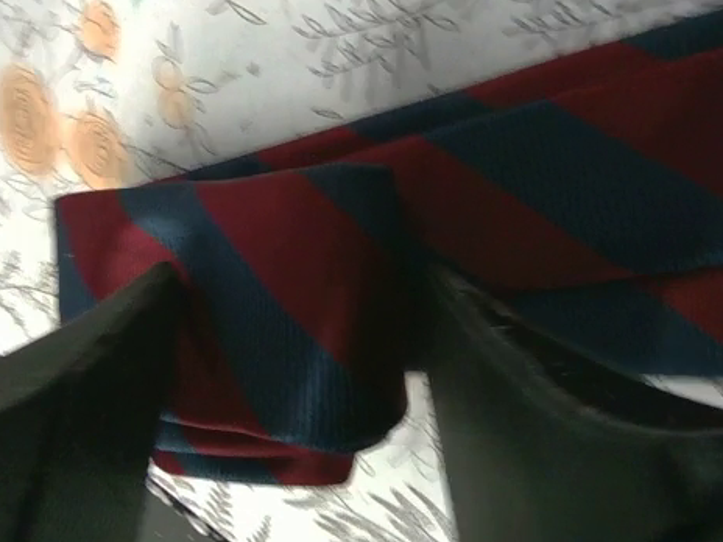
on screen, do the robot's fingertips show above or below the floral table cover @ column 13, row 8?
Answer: below
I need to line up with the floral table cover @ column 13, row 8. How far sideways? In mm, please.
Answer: left by 99 mm
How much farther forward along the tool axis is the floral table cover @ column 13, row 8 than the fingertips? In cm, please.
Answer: 11.5 cm
